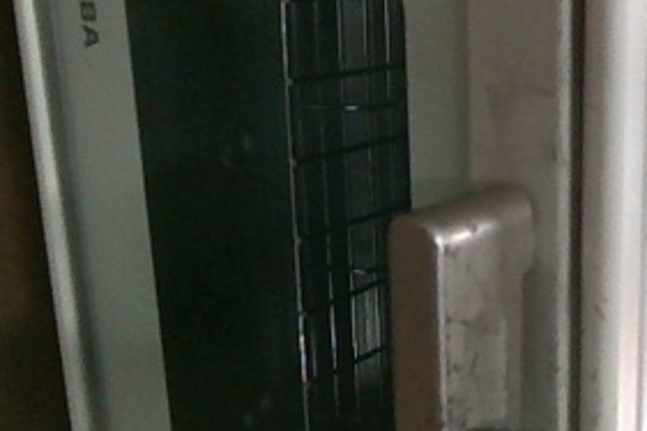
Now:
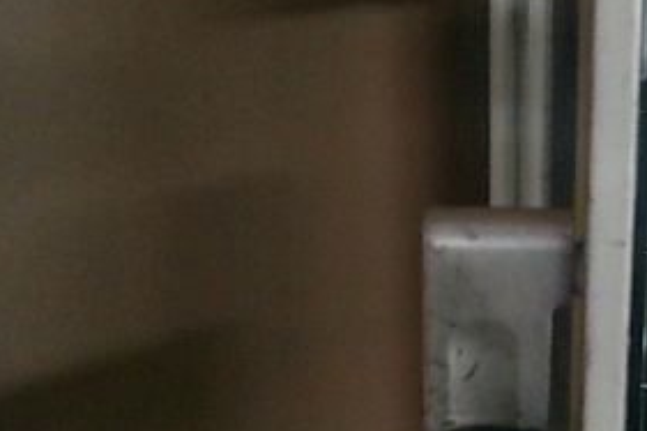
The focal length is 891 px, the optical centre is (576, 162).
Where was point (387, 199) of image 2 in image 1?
out of view
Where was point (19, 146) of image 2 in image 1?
out of view
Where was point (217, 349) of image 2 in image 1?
out of view
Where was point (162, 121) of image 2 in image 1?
out of view
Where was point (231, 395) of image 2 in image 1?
out of view
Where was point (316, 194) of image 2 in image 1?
out of view
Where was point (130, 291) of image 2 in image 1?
out of view
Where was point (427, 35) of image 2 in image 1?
out of view
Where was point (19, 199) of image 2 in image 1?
out of view
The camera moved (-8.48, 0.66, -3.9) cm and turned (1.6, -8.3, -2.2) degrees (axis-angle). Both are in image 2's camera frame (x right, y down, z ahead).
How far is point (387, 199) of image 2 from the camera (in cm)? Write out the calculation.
In image 1: out of view, so can't triangulate
Estimated depth ~ 30.7 cm
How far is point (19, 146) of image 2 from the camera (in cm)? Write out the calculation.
In image 1: out of view, so can't triangulate
Estimated depth ~ 21.1 cm
